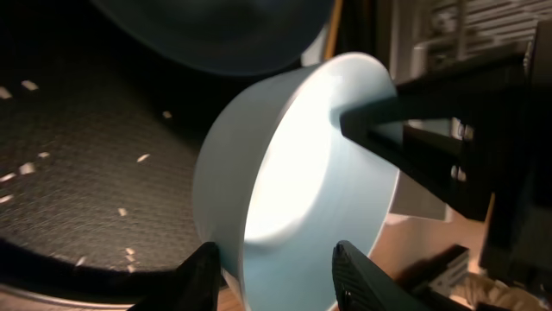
- Looking at this photo, what's the depth of point 122,225? Use m. Just the number.
= 0.189
- Of point 273,183 and point 206,206, which has the smaller depth?
= point 206,206
- Quick one: depth of point 312,141? Use m. Just the number.
= 0.161
